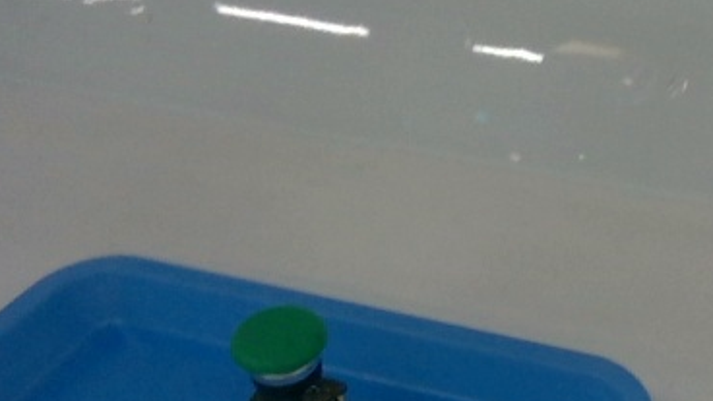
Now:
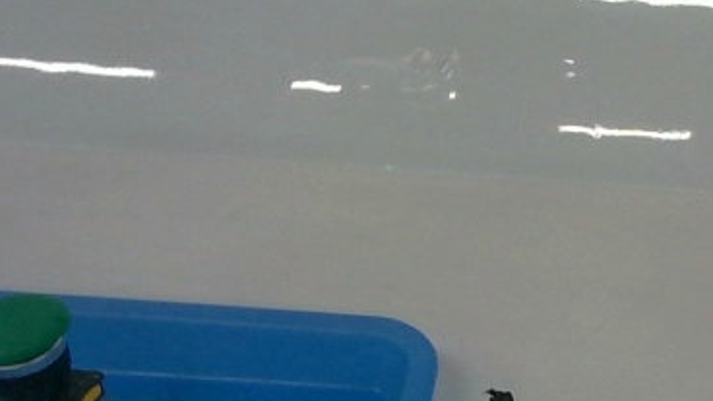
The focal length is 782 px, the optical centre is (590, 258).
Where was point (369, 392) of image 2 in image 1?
out of view
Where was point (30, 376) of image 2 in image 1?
[292, 385]
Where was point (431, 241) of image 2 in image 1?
[640, 264]
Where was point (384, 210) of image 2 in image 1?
[594, 223]
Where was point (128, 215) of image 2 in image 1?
[355, 203]
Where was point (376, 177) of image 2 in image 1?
[586, 185]
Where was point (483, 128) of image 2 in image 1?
[698, 146]
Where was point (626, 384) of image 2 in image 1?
out of view
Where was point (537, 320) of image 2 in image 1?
out of view
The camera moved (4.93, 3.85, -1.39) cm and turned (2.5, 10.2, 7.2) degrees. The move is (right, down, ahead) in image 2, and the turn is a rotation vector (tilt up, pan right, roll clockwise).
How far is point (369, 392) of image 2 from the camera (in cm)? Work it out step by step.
Same point in image 1: out of view, so can't triangulate
Depth by eye ~ 39.3 cm
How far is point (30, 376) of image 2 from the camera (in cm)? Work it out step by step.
Same point in image 1: (292, 385)
Lens distortion: too large to triangulate
Depth by eye ~ 30.0 cm
